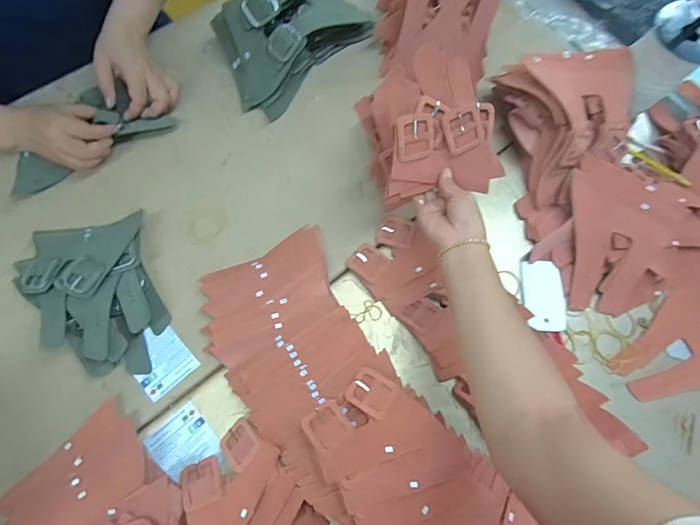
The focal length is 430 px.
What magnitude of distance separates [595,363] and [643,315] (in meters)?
0.11

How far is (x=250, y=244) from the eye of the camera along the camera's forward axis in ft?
2.01

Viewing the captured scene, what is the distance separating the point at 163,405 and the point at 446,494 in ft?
1.16

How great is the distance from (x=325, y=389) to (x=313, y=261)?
172 millimetres

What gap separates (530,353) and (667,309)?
0.37m

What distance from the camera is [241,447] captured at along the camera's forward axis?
503 millimetres

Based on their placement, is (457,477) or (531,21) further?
(531,21)

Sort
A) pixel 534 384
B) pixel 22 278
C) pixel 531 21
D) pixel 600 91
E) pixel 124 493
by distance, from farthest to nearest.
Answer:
pixel 531 21 → pixel 600 91 → pixel 22 278 → pixel 124 493 → pixel 534 384

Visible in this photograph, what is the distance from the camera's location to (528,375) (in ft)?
1.23

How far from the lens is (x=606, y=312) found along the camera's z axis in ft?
2.04

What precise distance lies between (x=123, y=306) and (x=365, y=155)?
0.41 meters

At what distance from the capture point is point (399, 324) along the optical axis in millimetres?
590

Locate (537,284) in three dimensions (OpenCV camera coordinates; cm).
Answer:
(26.7, 3.2, 61.7)

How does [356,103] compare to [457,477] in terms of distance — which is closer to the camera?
[457,477]

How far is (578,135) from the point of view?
0.60m

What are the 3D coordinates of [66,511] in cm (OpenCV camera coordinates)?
(-31.2, 27.3, 46.0)

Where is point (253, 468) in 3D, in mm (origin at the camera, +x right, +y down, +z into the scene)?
(-113, 238, 491)

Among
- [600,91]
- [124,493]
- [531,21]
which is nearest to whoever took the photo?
[124,493]

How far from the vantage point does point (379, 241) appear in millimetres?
618

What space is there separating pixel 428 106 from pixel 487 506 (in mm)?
470

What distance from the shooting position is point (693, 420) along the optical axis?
22.81 inches

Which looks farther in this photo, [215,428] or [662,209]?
[662,209]

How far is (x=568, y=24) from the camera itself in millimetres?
780
